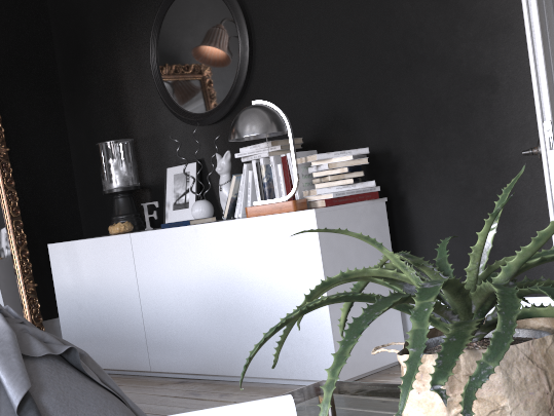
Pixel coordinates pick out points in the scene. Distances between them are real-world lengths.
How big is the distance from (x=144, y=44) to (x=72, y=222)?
153 centimetres

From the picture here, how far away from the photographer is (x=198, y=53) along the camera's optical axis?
225 inches

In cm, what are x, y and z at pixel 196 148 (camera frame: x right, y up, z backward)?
(-52, 38, -587)

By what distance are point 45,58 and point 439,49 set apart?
3374mm

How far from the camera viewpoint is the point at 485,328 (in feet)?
3.61

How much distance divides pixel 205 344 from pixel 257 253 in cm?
71

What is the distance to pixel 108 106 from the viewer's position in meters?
6.47

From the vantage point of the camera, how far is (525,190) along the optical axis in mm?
4341

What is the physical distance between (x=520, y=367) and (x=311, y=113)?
4.23 m

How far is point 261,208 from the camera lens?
183 inches

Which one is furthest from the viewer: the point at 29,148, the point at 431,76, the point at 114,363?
the point at 29,148

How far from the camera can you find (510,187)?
1.14 meters

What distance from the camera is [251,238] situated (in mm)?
4683

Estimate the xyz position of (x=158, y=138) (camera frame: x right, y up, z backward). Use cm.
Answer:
(-80, 47, -613)

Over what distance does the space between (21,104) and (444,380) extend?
6.06m

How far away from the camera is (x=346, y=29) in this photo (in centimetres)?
495

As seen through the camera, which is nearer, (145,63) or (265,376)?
(265,376)

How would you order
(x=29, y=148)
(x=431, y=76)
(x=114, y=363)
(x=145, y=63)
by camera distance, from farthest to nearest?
1. (x=29, y=148)
2. (x=145, y=63)
3. (x=114, y=363)
4. (x=431, y=76)

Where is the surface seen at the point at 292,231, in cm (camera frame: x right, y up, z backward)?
(7, -12, -448)

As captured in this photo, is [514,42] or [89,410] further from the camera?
[514,42]

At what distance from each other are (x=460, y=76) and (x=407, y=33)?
1.26ft

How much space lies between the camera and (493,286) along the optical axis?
1003mm

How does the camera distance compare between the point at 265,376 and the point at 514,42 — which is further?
the point at 265,376
